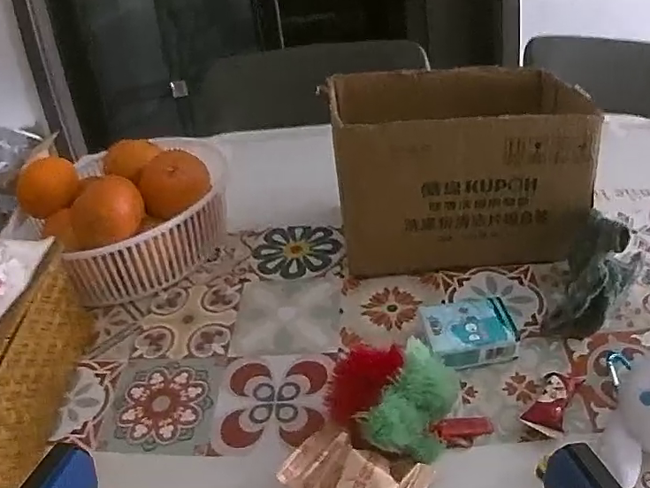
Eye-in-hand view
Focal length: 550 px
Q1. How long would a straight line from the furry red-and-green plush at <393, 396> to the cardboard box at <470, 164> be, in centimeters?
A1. 21.3 centimeters

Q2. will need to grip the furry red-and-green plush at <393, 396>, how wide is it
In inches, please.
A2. 3.2 inches

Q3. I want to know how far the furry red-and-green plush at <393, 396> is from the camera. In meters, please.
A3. 0.325 meters

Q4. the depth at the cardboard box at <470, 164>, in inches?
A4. 16.9 inches

